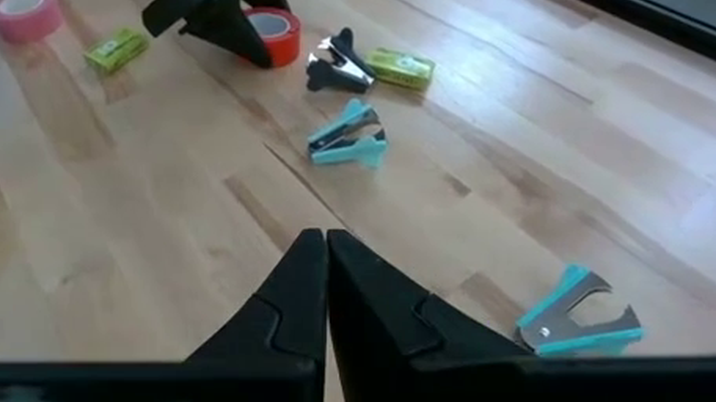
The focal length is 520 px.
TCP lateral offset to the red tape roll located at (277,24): Left 0.020 meters.
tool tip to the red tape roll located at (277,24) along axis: 0.380 meters.
